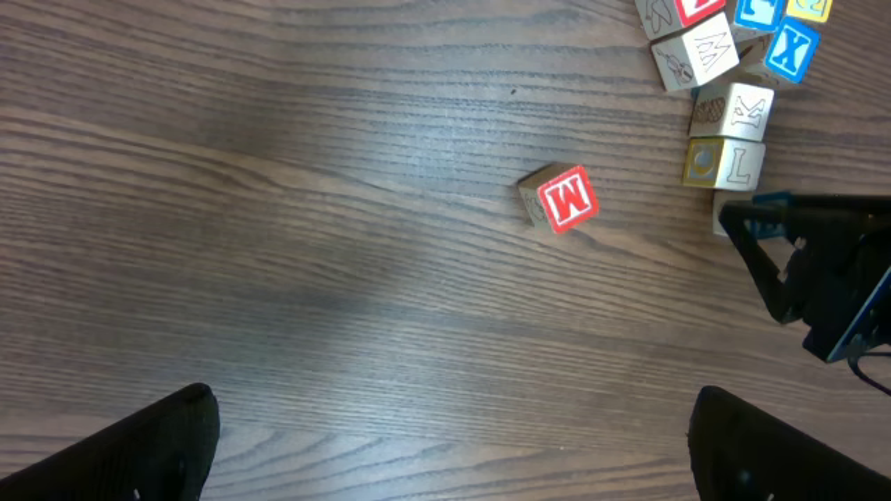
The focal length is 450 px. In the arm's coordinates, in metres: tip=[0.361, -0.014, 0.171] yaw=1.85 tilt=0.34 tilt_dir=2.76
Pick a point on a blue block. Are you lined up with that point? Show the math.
Blue block: pixel (797, 39)
Spot straight below the gripper: (380, 251)
Gap right in the picture ≈ 0.239 m
Gap up in the picture ≈ 0.125 m
Picture right, in the arm's axes = (cos(yaw), sin(yaw)) = (cos(1.85), sin(1.85)) = (-0.276, 0.961)
Picture up, in the arm's axes = (-sin(yaw), cos(yaw)) = (-0.961, -0.276)
Move = gap right × picture right + gap up × picture up = 0.239 × (-0.276, 0.961) + 0.125 × (-0.961, -0.276) = (-0.186, 0.195) m
New position = tip + move = (0.361, -0.014) + (-0.186, 0.195) = (0.175, 0.181) m
Distance to move = √((-0.186)² + 0.195²) = 0.269 m
Lined up (within 0.02 m)? 0.269 ≥ 0.02, so no
